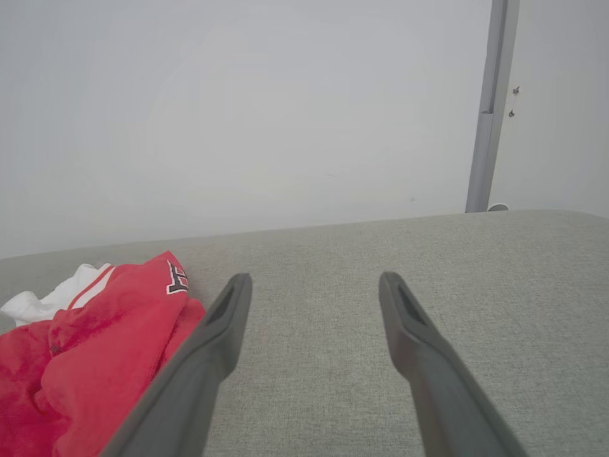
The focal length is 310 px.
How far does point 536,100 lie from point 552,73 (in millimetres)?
47

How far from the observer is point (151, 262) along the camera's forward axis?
294 millimetres

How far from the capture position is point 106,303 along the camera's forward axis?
0.236m

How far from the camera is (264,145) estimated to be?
566mm

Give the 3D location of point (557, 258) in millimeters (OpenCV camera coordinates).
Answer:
(262, 31, 317)

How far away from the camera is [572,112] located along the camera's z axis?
548 millimetres

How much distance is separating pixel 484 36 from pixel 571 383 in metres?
0.497

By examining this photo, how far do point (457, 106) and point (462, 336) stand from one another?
417 mm

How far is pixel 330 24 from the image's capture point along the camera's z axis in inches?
18.84

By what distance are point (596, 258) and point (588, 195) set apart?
0.421 metres

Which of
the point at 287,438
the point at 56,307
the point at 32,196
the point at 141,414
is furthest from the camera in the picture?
the point at 32,196

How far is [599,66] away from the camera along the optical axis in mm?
510

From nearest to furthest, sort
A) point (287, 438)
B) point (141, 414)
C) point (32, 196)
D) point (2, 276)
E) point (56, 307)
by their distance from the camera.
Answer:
point (141, 414) < point (287, 438) < point (56, 307) < point (2, 276) < point (32, 196)

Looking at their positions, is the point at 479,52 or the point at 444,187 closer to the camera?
the point at 479,52

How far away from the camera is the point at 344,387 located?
0.227 metres

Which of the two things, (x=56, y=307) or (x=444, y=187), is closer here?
(x=56, y=307)

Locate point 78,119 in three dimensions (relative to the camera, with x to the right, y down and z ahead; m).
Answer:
(-0.406, -0.196, 0.560)

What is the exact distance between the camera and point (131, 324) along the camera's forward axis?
22.2 centimetres

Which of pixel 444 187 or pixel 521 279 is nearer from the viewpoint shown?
pixel 521 279

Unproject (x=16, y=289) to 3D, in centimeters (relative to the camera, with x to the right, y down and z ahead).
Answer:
(-40.5, 8.5, 43.5)

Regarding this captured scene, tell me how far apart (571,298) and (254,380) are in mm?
279

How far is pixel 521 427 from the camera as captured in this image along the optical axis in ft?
0.617

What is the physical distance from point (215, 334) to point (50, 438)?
200 millimetres
